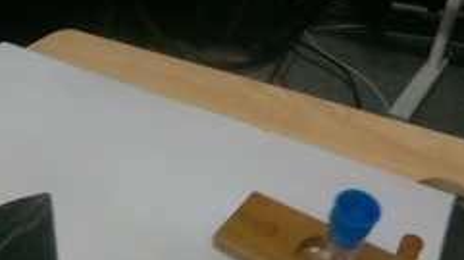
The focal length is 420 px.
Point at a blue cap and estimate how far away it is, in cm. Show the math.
Position in the image: (355, 212)
Edges: (339, 246), (365, 192)
Span in pixels = sqrt((365 - 339)**2 + (246 - 192)**2) = 60 px
Physical span ~ 2.2 cm
Distance = focal length * physical span / span in pixels = 420 * 2.2 / 60 = 15.4 cm
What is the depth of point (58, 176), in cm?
35.8
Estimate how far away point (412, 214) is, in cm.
29.7
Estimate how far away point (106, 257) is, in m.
0.293
